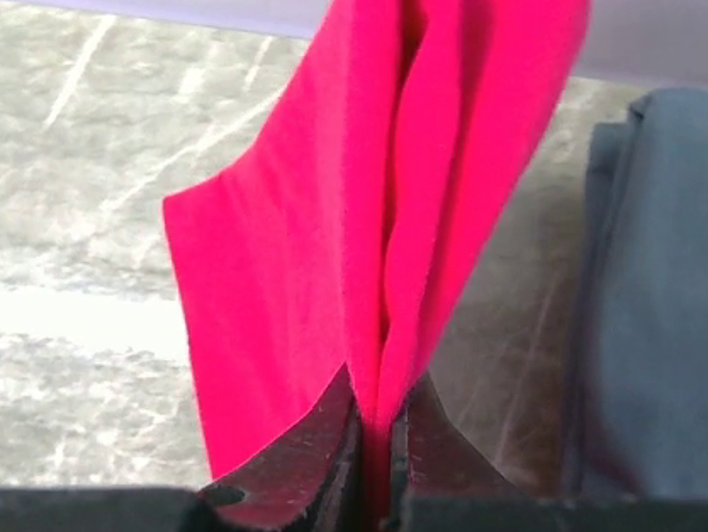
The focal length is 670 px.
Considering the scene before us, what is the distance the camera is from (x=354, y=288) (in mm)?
119

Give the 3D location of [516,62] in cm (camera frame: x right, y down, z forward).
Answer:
(3.4, -4.2, 13.6)

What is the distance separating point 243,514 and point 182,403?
0.27 metres

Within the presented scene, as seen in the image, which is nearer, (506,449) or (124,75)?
(506,449)

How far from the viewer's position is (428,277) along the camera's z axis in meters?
0.12

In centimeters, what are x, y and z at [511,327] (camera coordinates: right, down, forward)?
(7.5, 2.9, 31.2)

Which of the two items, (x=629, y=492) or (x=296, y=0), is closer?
(x=629, y=492)

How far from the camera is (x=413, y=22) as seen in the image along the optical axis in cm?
14.0

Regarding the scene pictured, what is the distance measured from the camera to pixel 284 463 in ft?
0.29

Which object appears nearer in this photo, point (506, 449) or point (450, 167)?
point (450, 167)

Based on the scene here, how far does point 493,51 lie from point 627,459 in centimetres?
16.7

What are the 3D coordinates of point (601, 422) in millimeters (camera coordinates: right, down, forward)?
(93, 58, 241)

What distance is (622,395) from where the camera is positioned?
9.45 inches

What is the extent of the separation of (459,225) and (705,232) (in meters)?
0.16

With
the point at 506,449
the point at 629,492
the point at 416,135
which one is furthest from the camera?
the point at 506,449

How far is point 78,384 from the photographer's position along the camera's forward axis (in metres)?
0.33

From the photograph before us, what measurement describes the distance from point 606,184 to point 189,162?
0.20m

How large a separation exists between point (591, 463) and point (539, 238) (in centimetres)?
11.6

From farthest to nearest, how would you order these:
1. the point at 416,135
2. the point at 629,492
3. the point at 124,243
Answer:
the point at 124,243 > the point at 629,492 > the point at 416,135

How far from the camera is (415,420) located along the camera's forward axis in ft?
0.34

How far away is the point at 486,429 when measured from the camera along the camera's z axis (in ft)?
1.01

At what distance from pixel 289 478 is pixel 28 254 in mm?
296

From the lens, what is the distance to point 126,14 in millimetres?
347
